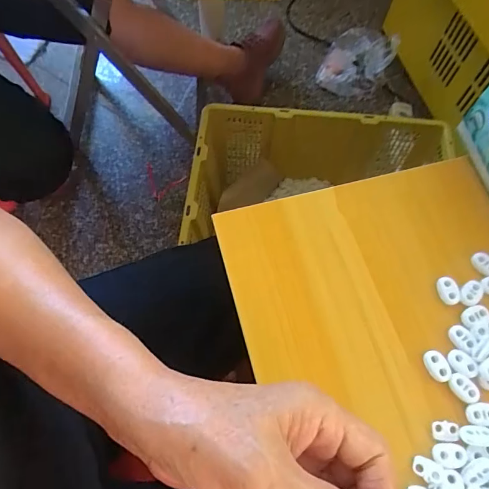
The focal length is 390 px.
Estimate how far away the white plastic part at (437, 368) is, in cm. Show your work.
Endpoints: (427, 351), (447, 381)
Physical size ≈ 2.7 cm
Size in pixels = √((447 − 427)² + (381 − 351)²) = 36 px
Distance from the camera = focal length × physical size / size in pixels = 390 × 2.7 / 36 = 29.2 cm
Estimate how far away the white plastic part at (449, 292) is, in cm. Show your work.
Endpoints: (448, 276), (448, 305)
Physical size ≈ 2.3 cm
Size in pixels = 305 − 276 = 29 px
Distance from the camera = focal length × physical size / size in pixels = 390 × 2.3 / 29 = 30.9 cm
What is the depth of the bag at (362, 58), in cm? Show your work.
Endpoints: (374, 30), (339, 96)
Physical size ≈ 20.6 cm
Size in pixels = √((374 − 339)² + (96 − 30)²) = 75 px
Distance from the camera = focal length × physical size / size in pixels = 390 × 20.6 / 75 = 107.1 cm
